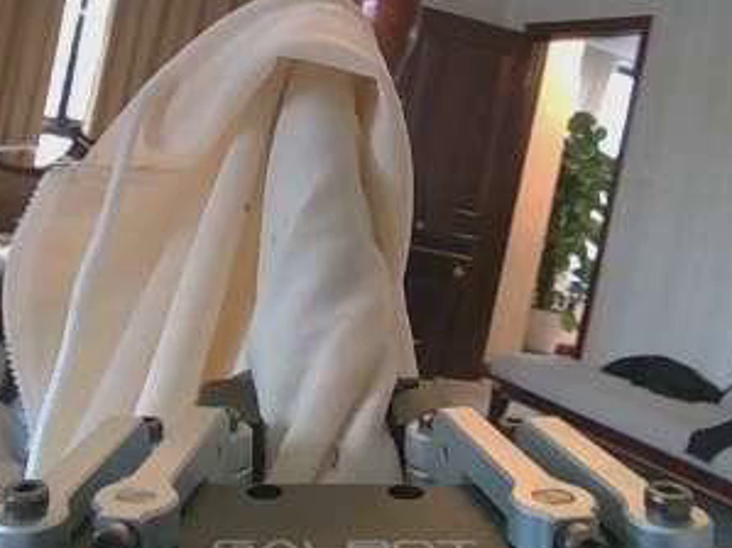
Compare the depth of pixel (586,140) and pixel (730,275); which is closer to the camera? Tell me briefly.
Should be pixel (730,275).
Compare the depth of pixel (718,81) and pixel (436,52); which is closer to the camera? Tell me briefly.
Should be pixel (718,81).
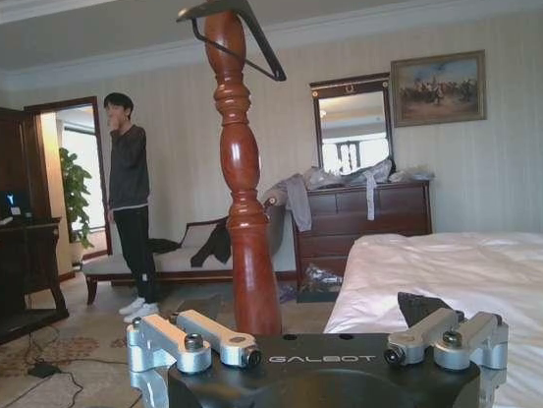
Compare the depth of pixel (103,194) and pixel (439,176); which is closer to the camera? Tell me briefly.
Should be pixel (439,176).
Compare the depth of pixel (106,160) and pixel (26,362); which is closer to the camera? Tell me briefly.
Should be pixel (26,362).
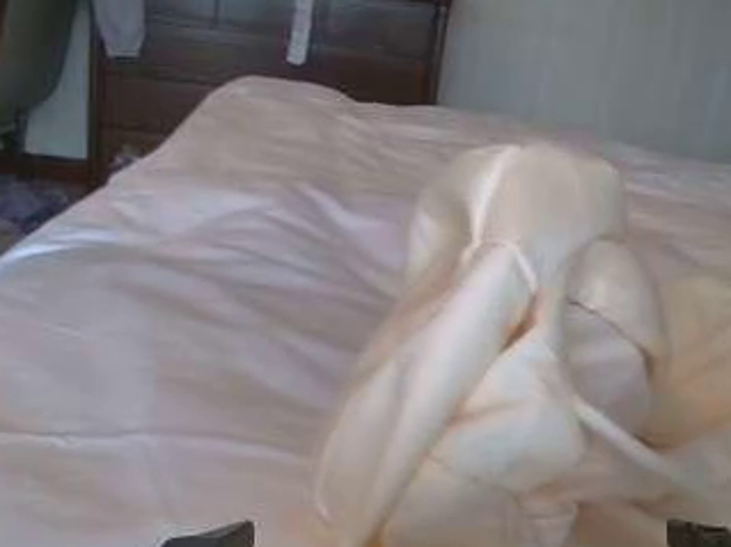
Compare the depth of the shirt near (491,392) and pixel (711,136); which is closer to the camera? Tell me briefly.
Should be the shirt near (491,392).
